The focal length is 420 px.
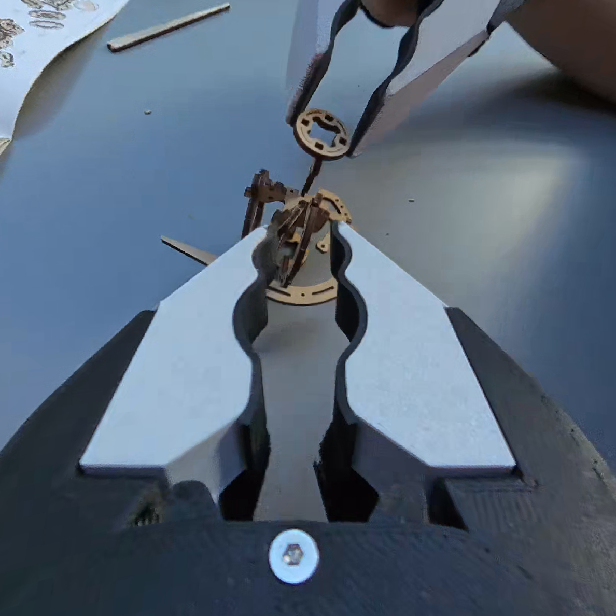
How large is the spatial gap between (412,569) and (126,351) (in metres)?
0.063

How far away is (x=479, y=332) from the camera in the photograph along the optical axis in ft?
0.294

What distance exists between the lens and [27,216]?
190 millimetres

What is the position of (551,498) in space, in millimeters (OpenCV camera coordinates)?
(34, 26, 63)

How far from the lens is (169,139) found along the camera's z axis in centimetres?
22.4

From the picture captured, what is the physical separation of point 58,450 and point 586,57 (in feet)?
1.249

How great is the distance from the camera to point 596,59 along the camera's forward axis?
0.929 feet

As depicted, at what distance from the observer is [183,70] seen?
0.815ft

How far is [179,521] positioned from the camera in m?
0.060

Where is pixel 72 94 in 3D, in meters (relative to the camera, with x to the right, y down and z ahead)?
(-0.135, -0.123, 0.225)

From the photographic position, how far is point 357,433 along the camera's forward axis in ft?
0.238

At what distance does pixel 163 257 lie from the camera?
19.4 centimetres

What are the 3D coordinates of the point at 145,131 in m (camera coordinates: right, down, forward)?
(-0.091, -0.100, 0.223)

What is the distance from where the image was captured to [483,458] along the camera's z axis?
6.8cm
